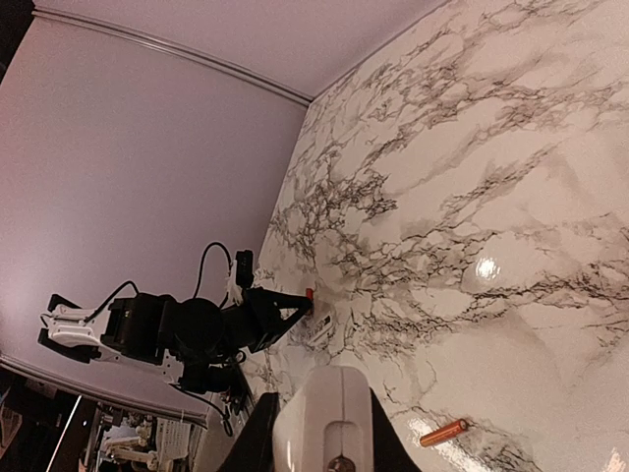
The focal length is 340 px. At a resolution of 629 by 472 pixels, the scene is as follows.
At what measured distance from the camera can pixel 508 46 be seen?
26.3cm

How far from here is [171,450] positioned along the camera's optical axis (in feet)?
3.357

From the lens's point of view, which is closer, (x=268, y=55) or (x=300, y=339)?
(x=300, y=339)

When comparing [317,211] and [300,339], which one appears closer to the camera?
[300,339]

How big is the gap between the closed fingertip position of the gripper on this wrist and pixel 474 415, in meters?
0.178

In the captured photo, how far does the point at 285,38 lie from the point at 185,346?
66.6 cm

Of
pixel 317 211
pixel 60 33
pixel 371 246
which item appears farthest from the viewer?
pixel 60 33

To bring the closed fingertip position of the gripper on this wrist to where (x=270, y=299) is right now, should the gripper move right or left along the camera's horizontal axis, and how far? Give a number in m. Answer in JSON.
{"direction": "left", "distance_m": 0.052}

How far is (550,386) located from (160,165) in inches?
36.55

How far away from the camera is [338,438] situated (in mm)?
64

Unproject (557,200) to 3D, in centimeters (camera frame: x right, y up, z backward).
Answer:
(17.6, 2.3, -19.2)

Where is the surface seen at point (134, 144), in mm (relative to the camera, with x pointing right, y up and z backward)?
(-474, 245, -825)

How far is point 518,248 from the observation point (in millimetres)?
215

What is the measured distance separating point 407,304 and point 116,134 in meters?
0.865

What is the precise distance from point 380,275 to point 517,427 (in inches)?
8.86

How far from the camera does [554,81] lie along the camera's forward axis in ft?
0.680

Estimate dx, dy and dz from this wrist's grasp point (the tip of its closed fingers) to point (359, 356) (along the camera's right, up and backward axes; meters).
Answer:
(0.055, -0.084, -0.260)

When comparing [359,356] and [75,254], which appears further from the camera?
[75,254]

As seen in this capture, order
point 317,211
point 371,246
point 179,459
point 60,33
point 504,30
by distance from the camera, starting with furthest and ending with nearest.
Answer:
point 179,459
point 60,33
point 317,211
point 371,246
point 504,30

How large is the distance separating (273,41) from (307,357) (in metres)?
0.679

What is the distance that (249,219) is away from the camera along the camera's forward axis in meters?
0.932

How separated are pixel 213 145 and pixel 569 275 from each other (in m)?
0.888

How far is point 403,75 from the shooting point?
45.5 cm

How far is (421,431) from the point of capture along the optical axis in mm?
237

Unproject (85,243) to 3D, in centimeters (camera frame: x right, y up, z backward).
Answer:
(-59.9, -2.7, -78.5)

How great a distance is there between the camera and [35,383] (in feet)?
2.650

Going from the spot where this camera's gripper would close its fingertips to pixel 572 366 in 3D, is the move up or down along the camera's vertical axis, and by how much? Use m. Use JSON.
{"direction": "down", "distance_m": 0.028}
